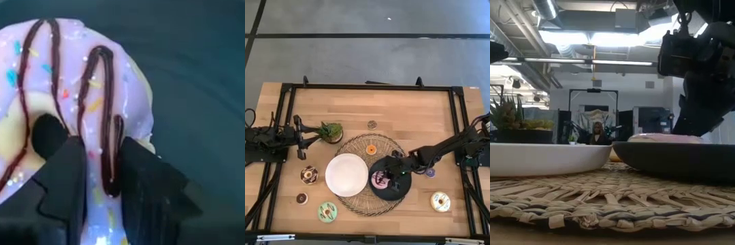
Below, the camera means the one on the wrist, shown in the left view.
### Depth of the purple donut at pixel [41, 126] from the viewer?
(A) 1.12 meters (B) 0.24 meters (C) 0.11 meters (D) 0.52 meters
C

### I want to know how far the point at [82, 49] is from the camera.
(A) 0.11 meters (B) 0.06 meters
A

### What's the range from the camera to the point at [101, 218]?
(A) 0.10 meters (B) 0.38 meters (C) 0.19 meters
A

